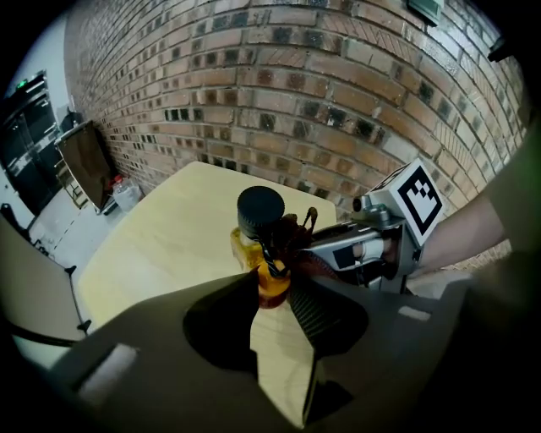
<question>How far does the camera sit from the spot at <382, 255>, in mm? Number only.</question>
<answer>105</answer>
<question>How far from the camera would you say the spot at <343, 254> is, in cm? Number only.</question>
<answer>11.2</answer>
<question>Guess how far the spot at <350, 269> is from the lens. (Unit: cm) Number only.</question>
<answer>11.2</answer>
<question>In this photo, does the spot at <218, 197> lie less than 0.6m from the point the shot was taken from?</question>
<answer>Yes</answer>
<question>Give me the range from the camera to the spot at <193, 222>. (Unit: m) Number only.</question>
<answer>0.296</answer>
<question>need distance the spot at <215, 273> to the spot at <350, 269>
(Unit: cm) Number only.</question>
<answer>23.5</answer>
